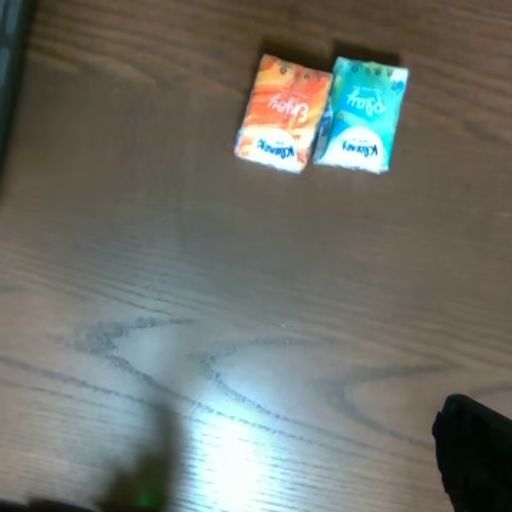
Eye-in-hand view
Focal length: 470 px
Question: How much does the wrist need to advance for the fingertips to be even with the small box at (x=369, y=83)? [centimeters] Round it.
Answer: about 27 cm

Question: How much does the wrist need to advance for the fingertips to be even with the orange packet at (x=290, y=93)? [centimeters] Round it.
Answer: about 28 cm

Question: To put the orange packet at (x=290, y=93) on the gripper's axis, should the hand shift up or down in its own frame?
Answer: up

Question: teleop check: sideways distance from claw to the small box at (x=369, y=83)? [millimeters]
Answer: right 114 mm

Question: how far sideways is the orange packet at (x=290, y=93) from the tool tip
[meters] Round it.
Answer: right 0.06 m

